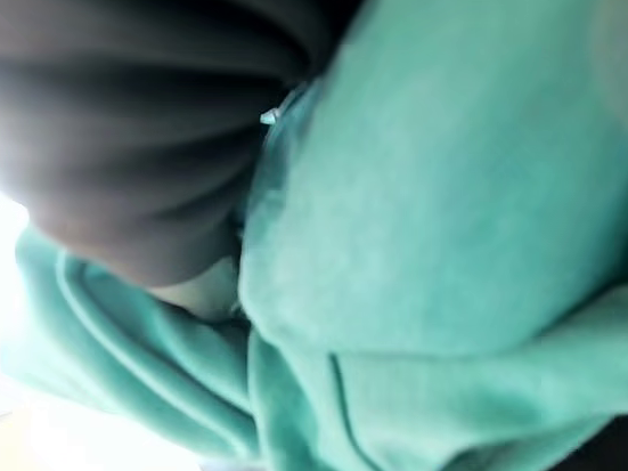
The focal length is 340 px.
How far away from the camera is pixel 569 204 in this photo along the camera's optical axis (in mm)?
78

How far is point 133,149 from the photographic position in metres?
0.064

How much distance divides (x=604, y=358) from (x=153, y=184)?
0.090 metres

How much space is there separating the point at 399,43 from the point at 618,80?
0.151 ft

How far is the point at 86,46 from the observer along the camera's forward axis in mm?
50

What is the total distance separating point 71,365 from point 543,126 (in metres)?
0.135

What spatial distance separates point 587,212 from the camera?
0.257 feet

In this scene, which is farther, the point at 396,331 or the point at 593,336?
the point at 396,331

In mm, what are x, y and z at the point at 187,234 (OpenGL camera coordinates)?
(-31, 0, -84)

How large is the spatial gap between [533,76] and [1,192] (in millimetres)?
108

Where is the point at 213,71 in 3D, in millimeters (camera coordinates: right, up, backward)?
(-17, 28, -61)

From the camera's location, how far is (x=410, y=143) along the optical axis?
0.262 feet

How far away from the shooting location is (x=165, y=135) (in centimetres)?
6.3

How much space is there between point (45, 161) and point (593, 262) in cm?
10.4

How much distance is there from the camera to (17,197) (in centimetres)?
6.8

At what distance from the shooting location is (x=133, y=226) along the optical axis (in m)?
0.078

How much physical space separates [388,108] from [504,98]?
24mm

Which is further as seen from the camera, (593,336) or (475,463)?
(475,463)

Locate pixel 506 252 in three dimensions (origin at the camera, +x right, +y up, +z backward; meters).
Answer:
(0.046, -0.004, -0.082)

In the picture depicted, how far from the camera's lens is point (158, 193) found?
70mm

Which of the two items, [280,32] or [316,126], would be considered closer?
[280,32]
